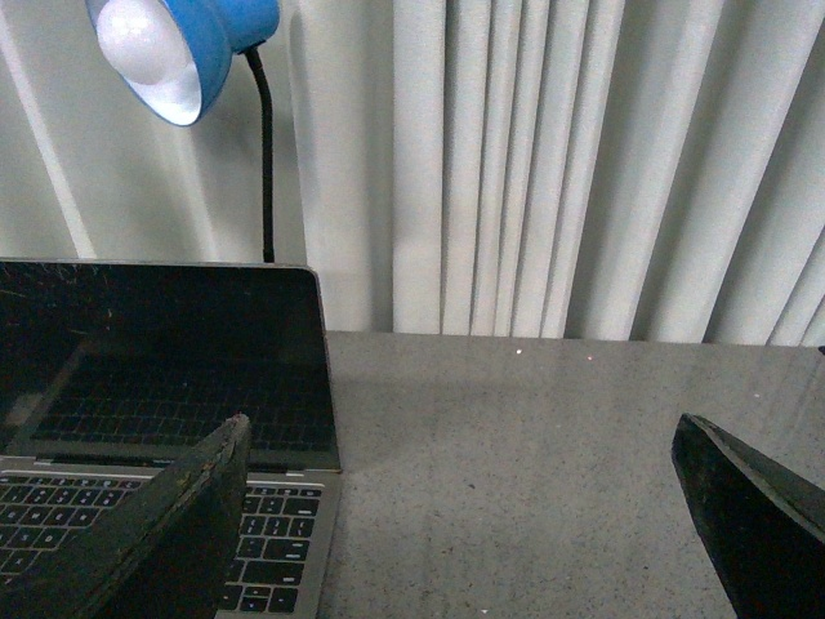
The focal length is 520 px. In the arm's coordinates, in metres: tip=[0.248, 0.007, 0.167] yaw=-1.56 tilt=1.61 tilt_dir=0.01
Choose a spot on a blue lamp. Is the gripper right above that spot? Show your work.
Blue lamp: at (182, 44)
Where the gripper would land: below the picture
Offset right in the picture ≈ -0.166 m
Offset up in the picture ≈ 0.318 m
Picture right, in the arm's axes = (cos(yaw), sin(yaw)) = (cos(-1.56), sin(-1.56)) = (0.011, -1.000)
Picture up, in the arm's axes = (-sin(yaw), cos(yaw)) = (1.000, 0.011)
Move = offset right * picture right + offset up * picture up = -0.166 * (0.011, -1.000) + 0.318 * (1.000, 0.011) = (0.316, 0.169) m
Target = tip + move = (0.248, 0.007) + (0.316, 0.169) = (0.564, 0.176) m
Distance to move = sqrt(0.316^2 + 0.169^2) = 0.358 m
Lined up (within 0.02 m)? 0.358 >= 0.02, so no
